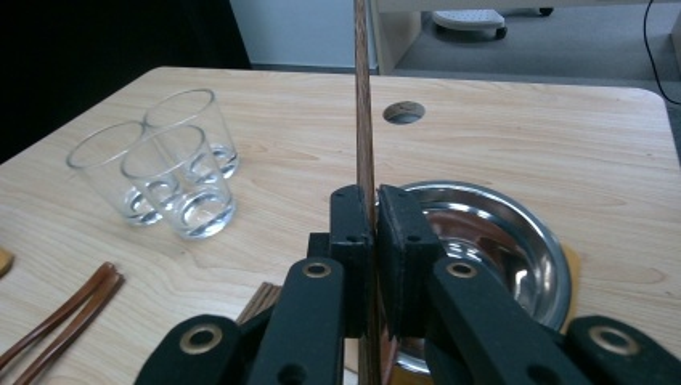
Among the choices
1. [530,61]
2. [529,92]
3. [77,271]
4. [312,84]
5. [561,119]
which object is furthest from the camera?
[530,61]

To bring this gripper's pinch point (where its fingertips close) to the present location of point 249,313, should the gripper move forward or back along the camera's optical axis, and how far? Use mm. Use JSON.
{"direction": "forward", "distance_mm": 147}

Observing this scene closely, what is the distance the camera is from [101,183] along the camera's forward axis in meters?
0.318

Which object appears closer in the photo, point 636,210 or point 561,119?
point 636,210

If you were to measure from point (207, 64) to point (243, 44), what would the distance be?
0.191 meters

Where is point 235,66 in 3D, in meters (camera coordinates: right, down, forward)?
(-0.496, -0.601, 1.658)

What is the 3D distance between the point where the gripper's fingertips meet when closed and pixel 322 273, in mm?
45

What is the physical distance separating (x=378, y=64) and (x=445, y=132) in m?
1.376

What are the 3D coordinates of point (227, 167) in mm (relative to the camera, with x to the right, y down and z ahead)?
(-126, -28, 392)

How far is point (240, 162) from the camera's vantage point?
40.7cm

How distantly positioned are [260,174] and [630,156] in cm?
35.1

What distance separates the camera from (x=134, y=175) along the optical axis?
0.967ft

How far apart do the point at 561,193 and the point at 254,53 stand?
177.7cm

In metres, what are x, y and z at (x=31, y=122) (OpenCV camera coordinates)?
(-1.044, -0.237, 1.173)

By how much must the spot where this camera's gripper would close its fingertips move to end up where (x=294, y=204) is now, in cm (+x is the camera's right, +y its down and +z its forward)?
(-5.2, 0.5, 22.8)

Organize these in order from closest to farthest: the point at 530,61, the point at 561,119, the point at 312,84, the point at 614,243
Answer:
1. the point at 614,243
2. the point at 561,119
3. the point at 312,84
4. the point at 530,61

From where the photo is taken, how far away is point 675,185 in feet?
0.896

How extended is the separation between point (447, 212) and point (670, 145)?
0.225m

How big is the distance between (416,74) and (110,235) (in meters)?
1.556

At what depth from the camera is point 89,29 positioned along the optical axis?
1.279 metres

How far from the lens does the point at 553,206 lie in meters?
0.281

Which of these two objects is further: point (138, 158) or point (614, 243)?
point (138, 158)

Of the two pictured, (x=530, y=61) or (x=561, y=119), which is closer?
(x=561, y=119)

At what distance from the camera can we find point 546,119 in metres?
0.359

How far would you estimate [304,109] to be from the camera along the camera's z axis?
46.5cm

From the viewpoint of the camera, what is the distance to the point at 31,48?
114.2cm

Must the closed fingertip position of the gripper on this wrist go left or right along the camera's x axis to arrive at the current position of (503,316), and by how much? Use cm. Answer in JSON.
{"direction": "right", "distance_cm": 1.8}
